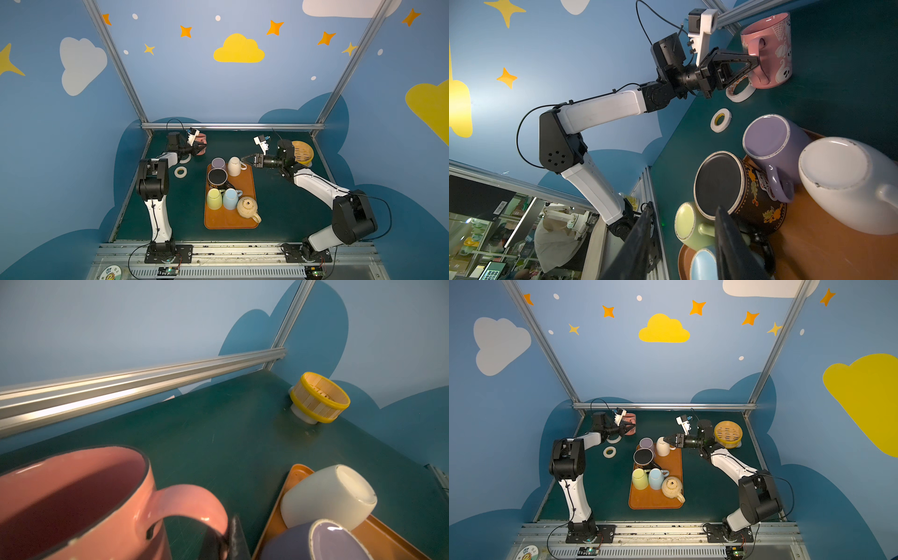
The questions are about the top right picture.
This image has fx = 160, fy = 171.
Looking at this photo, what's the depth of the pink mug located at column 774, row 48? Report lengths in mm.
294 mm.
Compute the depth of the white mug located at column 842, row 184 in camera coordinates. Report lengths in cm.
14.4 cm.
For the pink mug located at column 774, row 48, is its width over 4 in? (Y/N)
N.
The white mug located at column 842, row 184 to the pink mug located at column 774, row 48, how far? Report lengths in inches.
9.6 in.
